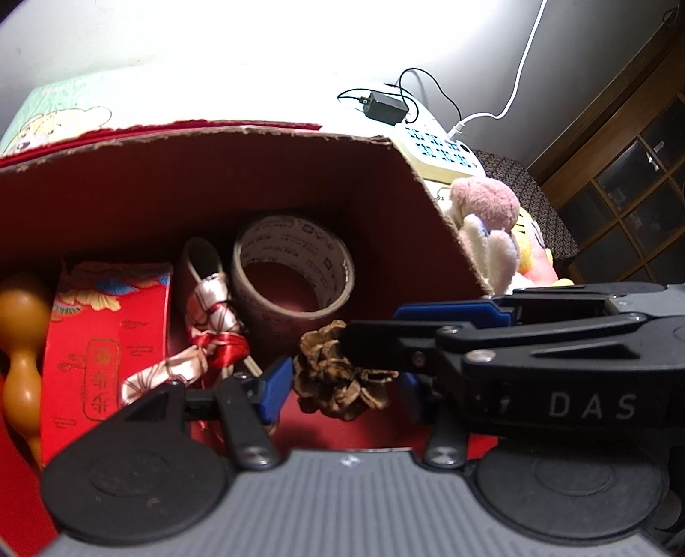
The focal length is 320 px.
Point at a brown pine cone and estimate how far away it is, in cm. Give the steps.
Pixel: (329, 385)
Opposite edges: (295, 358), (384, 385)
Size in the image = sqrt((384 - 295)**2 + (385 - 358)**2) = 93 px
Physical size ~ 4.6 cm
Distance = focal length * physical size / size in the image = 320 * 4.6 / 93 = 15.8 cm
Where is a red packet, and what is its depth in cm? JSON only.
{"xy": [108, 321], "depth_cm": 14.1}
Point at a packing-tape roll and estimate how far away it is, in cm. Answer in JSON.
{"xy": [293, 242], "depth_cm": 24.4}
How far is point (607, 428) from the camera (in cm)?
4.6
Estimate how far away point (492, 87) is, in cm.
70.0
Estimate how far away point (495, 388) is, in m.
0.067
